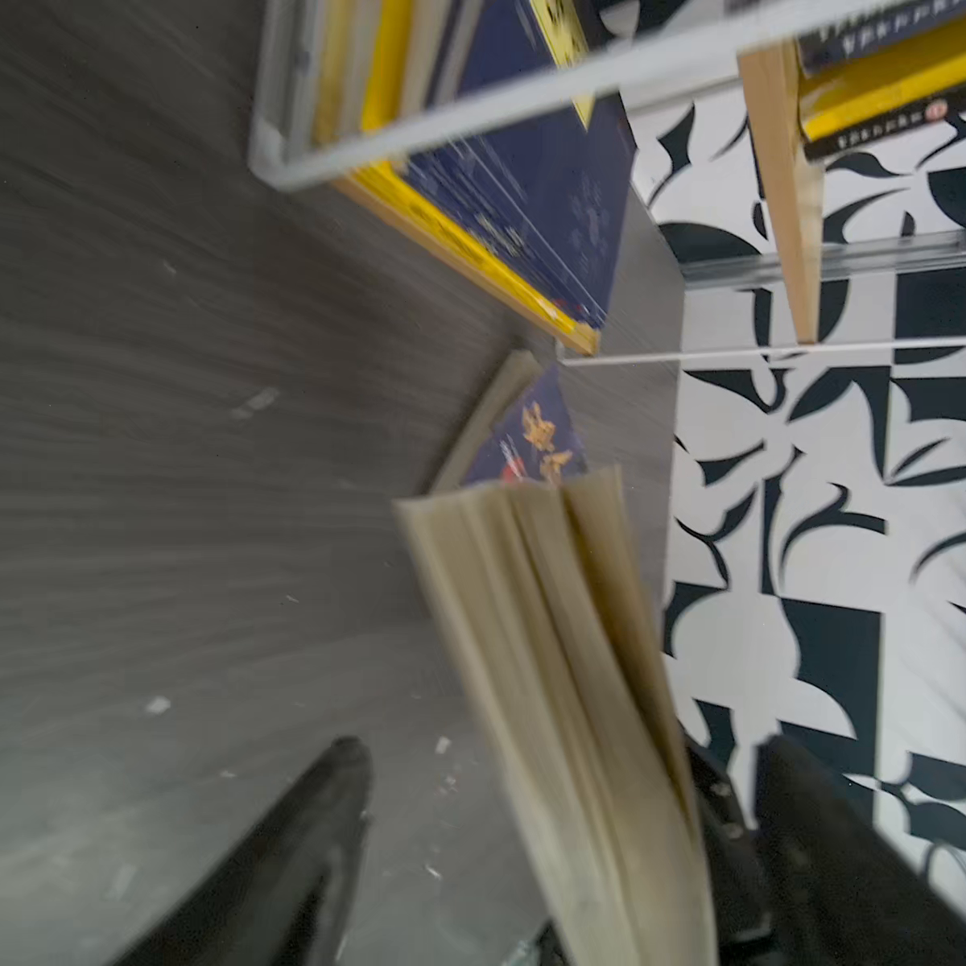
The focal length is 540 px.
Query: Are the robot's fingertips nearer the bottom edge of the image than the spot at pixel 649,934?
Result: no
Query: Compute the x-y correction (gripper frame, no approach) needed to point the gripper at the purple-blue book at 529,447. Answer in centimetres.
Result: 1.6 centimetres to the left / 8.6 centimetres down
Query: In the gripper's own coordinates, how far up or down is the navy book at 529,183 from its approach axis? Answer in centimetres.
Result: 8.3 centimetres up
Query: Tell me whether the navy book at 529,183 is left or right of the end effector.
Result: left
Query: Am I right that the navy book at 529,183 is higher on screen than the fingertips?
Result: yes
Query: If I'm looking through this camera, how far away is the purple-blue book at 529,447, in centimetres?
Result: about 40.8 centimetres
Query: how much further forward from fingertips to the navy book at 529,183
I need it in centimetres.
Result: about 24.9 centimetres
